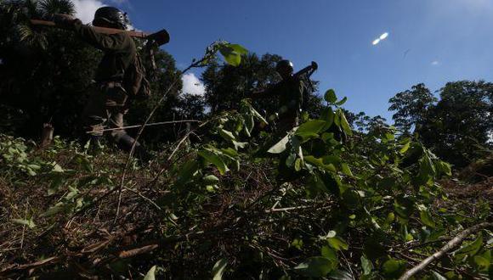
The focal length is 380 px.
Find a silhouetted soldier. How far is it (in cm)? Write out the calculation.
Pixel: (107, 75)
Endpoints: (100, 8), (121, 148)
Size in pixels = sqrt((121 - 100)^2 + (148 - 8)^2) = 142 px
Real size: about 140.0 cm
Depth = focal length * real size / size in pixels = 380 * 140.0 / 142 = 374.6 cm
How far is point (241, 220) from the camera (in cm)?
156.2
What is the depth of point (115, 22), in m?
4.039
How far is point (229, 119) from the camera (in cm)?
191.1
